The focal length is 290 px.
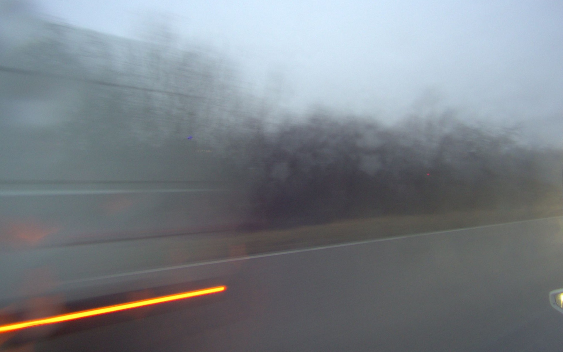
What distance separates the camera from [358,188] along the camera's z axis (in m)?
13.3

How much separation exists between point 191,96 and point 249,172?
720mm

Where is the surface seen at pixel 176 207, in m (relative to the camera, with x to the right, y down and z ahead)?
(-0.76, 0.20, 2.05)

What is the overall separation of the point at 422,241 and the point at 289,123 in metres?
5.74

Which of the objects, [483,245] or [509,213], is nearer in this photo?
[483,245]

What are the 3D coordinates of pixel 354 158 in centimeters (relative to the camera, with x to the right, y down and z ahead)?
(382, -101, 1545)

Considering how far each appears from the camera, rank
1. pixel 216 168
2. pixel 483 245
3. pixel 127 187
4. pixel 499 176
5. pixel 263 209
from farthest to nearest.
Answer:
pixel 499 176
pixel 483 245
pixel 263 209
pixel 216 168
pixel 127 187

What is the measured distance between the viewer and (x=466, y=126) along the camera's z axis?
20.6m

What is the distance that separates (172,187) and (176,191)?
0.16ft

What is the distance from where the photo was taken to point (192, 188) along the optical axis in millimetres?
2131

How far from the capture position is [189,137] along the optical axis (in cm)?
215

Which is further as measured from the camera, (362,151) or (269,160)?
(362,151)

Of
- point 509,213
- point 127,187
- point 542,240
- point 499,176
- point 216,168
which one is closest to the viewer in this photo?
point 127,187

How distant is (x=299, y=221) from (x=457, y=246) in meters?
5.60

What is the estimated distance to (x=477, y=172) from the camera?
20212 mm

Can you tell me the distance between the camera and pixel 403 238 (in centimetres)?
735

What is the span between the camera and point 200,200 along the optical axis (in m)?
2.15

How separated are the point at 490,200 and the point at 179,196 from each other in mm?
22078

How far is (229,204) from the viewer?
7.36 ft

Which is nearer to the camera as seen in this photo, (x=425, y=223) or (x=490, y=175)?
(x=425, y=223)

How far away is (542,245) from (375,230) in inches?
147

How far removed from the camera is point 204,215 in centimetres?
215

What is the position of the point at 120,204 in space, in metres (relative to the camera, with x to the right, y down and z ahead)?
(-1.05, 0.16, 1.87)
